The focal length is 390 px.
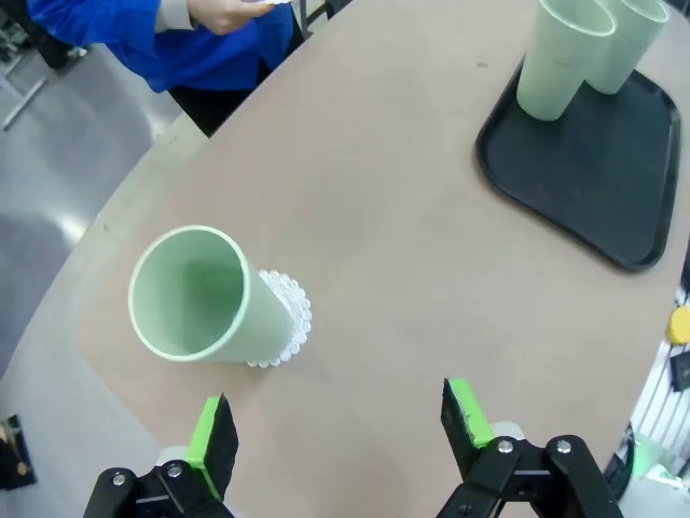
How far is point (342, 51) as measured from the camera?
48.6 cm

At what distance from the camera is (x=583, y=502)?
0.219ft

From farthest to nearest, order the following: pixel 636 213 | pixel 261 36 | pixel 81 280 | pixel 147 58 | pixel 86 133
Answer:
pixel 86 133
pixel 81 280
pixel 261 36
pixel 147 58
pixel 636 213

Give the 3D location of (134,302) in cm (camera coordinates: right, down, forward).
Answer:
(-13.4, 2.4, 23.0)

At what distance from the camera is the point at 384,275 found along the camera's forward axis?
0.382 meters

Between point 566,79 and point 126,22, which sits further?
point 126,22

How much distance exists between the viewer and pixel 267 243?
1.324 feet

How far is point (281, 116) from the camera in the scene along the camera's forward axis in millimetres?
456

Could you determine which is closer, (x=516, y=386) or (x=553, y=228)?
(x=516, y=386)

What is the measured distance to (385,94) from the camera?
453 millimetres

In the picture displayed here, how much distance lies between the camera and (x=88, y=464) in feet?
3.742

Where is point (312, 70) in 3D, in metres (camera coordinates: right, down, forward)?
(-0.037, -0.261, 0.478)

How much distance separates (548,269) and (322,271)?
23.4cm

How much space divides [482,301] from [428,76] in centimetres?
29.8

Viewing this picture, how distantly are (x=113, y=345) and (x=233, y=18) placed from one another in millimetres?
416

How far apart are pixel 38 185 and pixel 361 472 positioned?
6.703ft

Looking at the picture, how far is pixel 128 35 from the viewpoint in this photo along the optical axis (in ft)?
1.343

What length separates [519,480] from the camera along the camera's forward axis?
89 mm

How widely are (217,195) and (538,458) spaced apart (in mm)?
413

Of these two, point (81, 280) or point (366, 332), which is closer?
point (366, 332)

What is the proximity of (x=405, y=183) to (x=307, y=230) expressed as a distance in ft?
0.382

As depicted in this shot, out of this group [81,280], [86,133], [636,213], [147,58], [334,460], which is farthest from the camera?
[86,133]

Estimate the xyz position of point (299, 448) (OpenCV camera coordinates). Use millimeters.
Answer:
(-38, 171, 338)
